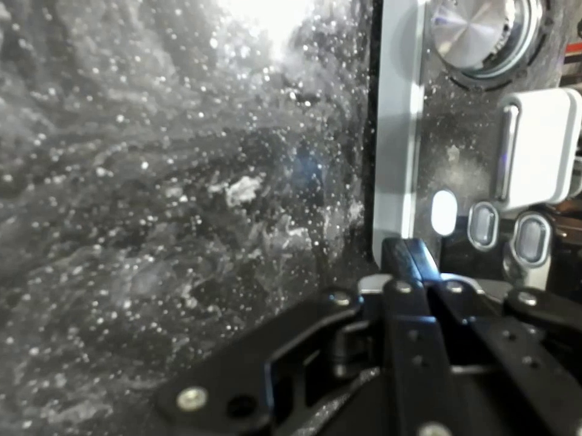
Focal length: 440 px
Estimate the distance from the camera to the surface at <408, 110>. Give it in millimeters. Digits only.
163
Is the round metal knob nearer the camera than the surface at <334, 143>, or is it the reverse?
round metal knob
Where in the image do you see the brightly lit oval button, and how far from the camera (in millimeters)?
<445, 212>, 160 millimeters
